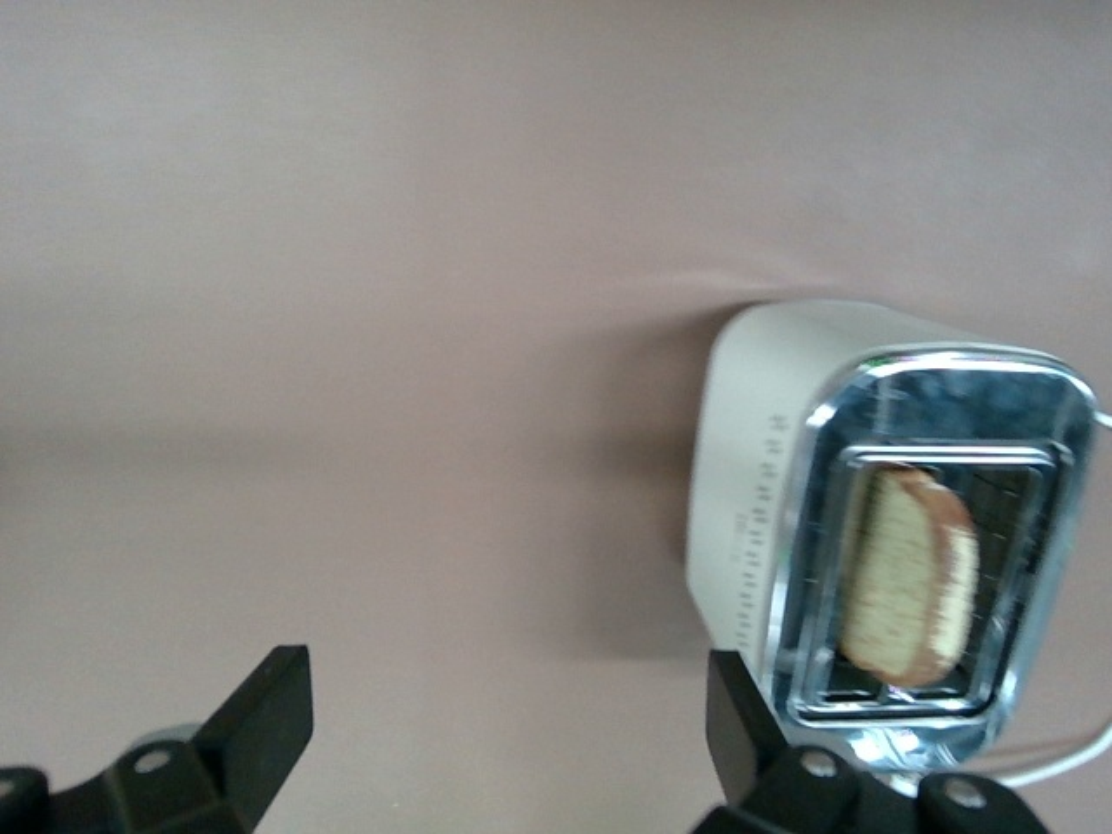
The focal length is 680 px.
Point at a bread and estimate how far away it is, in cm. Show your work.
Location: (904, 579)
Edge pixels: (895, 685), (926, 473)
Size in pixels = √((926 − 895)² + (685 − 473)²) = 214 px
Physical size ≈ 10.6 cm
Distance from the camera = focal length × physical size ÷ size in pixels = 680 × 10.6 ÷ 214 = 33.7 cm
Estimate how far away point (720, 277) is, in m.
0.47
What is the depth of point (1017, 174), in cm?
46.4
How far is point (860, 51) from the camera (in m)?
0.43
